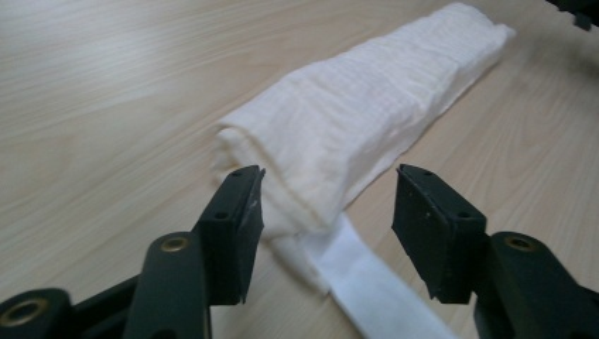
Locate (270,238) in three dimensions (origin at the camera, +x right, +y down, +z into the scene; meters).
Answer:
(-0.014, 0.032, 0.145)

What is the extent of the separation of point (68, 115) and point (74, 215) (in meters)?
0.062

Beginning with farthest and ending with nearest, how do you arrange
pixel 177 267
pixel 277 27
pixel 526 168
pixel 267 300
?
pixel 277 27
pixel 526 168
pixel 267 300
pixel 177 267

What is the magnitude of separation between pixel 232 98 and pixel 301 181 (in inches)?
3.21

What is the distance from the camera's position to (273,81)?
0.211 meters

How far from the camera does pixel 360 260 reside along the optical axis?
0.486ft

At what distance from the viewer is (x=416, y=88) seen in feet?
0.671

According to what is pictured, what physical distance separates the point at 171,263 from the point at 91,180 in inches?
4.33

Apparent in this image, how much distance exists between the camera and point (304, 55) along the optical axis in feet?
0.771

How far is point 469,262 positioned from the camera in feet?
0.226

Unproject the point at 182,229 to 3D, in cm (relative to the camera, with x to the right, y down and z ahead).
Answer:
(-5.4, 2.8, 14.1)

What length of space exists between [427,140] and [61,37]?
24.9 centimetres

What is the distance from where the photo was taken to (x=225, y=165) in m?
0.160

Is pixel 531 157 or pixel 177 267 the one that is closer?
pixel 177 267

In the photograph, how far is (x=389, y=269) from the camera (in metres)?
0.149

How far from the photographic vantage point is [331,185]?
149 millimetres

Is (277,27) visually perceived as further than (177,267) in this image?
Yes

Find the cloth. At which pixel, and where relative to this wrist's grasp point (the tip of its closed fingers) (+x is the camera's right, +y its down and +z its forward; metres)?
(353, 120), offset (0.020, -0.035, 0.056)
